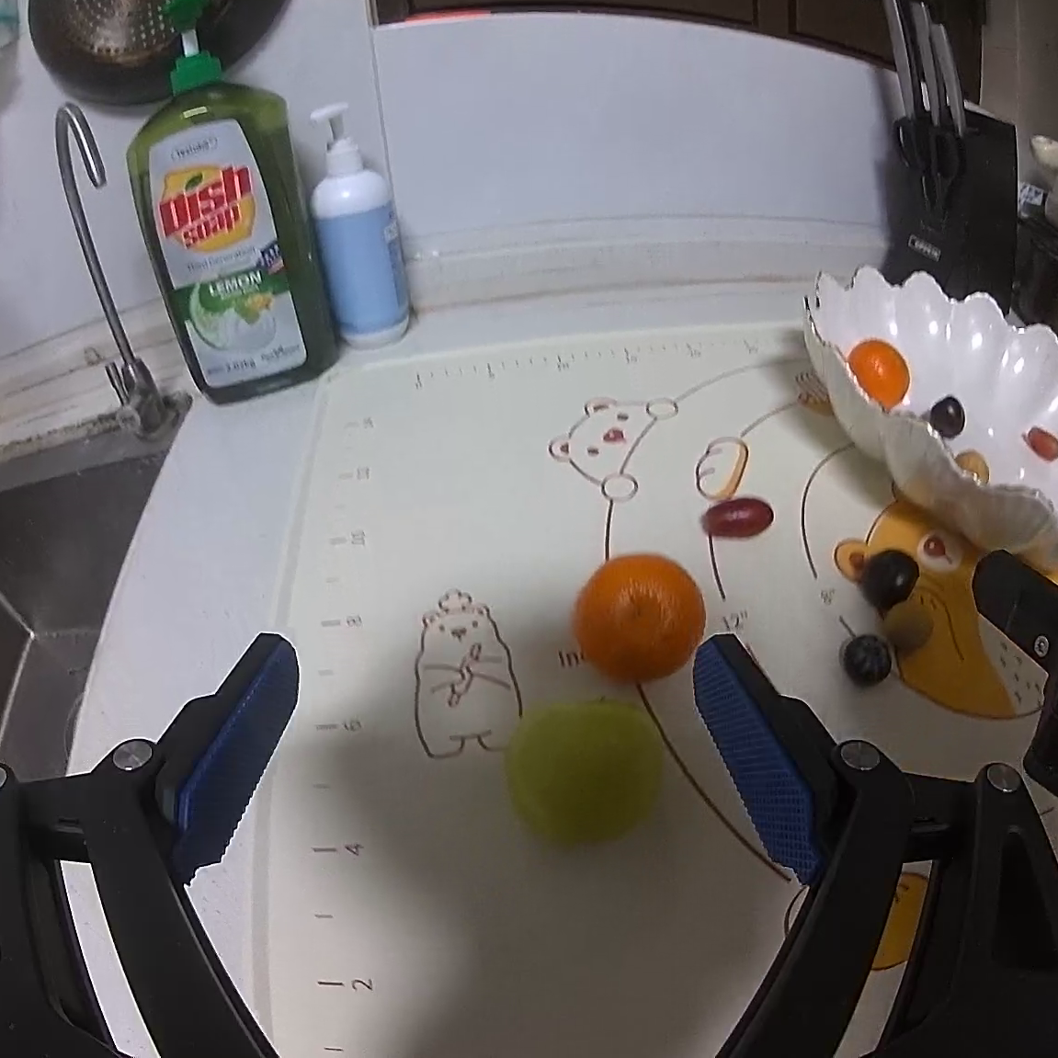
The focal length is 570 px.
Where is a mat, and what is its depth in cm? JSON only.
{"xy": [392, 875], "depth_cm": 15.4}
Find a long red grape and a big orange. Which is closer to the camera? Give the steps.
Long red grape: pixel (737, 518), depth ≈ 24.7 cm
Big orange: pixel (641, 618), depth ≈ 18.6 cm
Compare the depths: 18.6 < 24.7
Closer: big orange
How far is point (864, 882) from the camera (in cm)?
4.4
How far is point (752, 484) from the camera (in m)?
0.281
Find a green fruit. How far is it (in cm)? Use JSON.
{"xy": [583, 771], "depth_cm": 14.0}
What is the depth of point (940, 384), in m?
0.328
